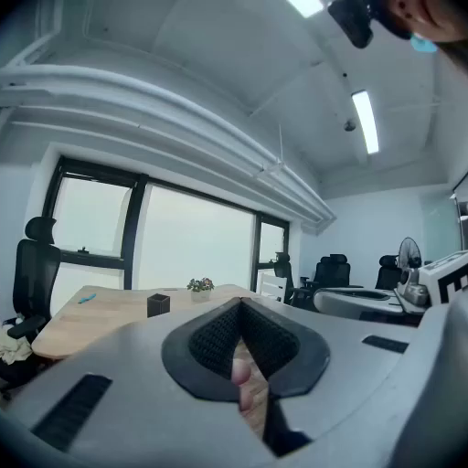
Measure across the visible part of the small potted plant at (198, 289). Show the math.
True size ≈ 18.4 cm
Edges: (187, 289), (212, 289)
Size in pixels = 212 - 187 = 25 px
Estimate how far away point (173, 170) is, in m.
1.134
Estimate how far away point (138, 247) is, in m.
1.202
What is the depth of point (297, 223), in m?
2.620
